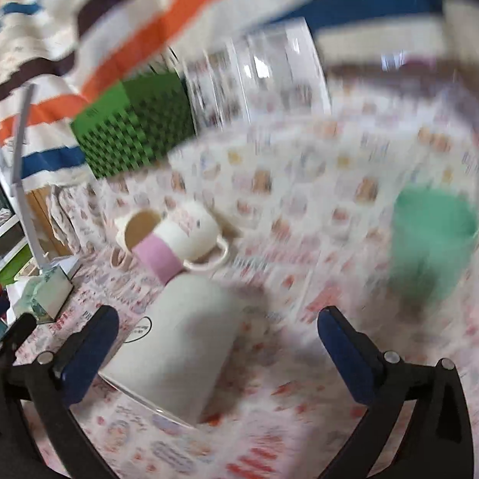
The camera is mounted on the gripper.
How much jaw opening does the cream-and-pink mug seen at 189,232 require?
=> about 105 millimetres
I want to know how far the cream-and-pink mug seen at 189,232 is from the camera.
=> about 298 millimetres
